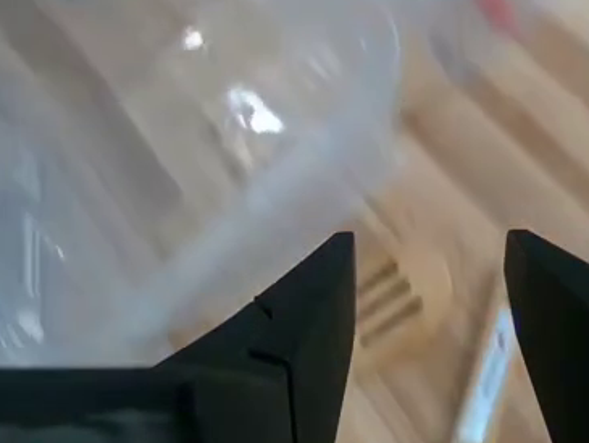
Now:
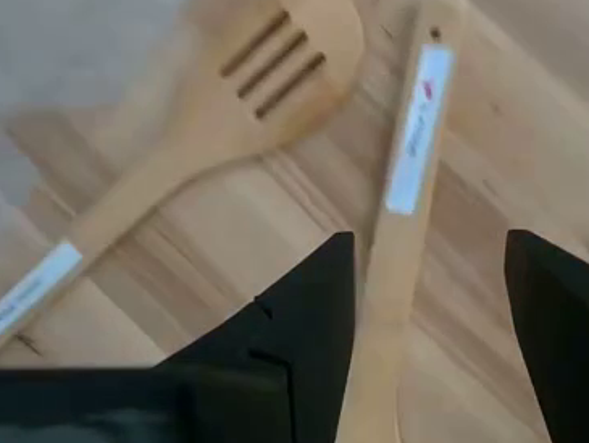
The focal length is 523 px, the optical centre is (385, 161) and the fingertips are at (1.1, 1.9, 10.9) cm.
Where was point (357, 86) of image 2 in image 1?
[446, 328]
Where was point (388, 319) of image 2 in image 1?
out of view
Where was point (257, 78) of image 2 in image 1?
[367, 311]
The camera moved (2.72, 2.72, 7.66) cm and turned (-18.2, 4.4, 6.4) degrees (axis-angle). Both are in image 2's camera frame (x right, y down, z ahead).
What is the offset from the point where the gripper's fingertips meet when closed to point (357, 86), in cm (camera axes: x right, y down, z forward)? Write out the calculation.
In image 1: (446, 328)
Lens distortion: small
Corrected for the turn = (446, 328) rotated by (18.2, -4.4, -6.4) degrees = (412, 151)
Parallax in y = 151 - 86 = 65 px
Pixels from centre = 151 - 161 = -10 px
Depth = (focal length * move down - pixels from centre * move ahead) / parallax = (523 * 2.72 - (-10) * 7.66) / 65 = (1422.56 - (-76.6)) / 65 = 1499.16 / 65 = 23.1 cm
Right of the camera = (x - centre x) * depth / focal length = (357 - 385) * 23.1 / 523 = -1.2 cm
Down from the camera = (y - centre y) * depth / focal length = (86 - 161) * 23.1 / 523 = -3.3 cm
Offset = (right, down, depth) - fingertips = (-1.2, -3.3, 23.1) - (1.1, 1.9, 10.9) = (-2.3, -5.2, 12.2) cm
Between the fingers? no
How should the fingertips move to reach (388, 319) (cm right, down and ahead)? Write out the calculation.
In image 1: out of view, so can't triangulate
Estimated depth ~ 22.9 cm
Right of the camera = (x - centre x) * depth / focal length = (388 - 385) * 22.9 / 523 = 0.1 cm
Down from the camera = (y - centre y) * depth / focal length = (319 - 161) * 22.9 / 523 = 6.9 cm
Offset = (right, down, depth) - fingertips = (0.1, 6.9, 22.9) - (1.1, 1.9, 10.9) = (-1.0, 5.0, 12.0) cm
Between the fingers? no
